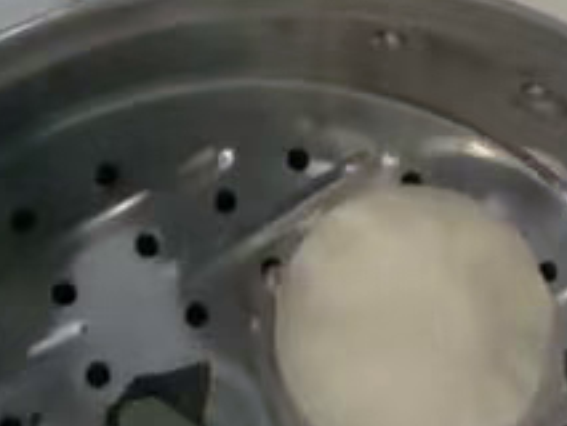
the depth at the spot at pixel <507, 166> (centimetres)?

25.1 cm

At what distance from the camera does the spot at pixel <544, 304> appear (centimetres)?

25.2 cm

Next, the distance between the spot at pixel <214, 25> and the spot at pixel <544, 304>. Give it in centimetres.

12.3 cm

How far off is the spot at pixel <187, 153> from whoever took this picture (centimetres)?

24.9 cm

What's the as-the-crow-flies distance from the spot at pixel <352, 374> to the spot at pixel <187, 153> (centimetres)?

7.7 cm

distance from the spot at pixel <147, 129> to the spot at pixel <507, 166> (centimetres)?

10.3 cm

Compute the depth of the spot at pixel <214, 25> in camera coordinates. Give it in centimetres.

21.9 cm

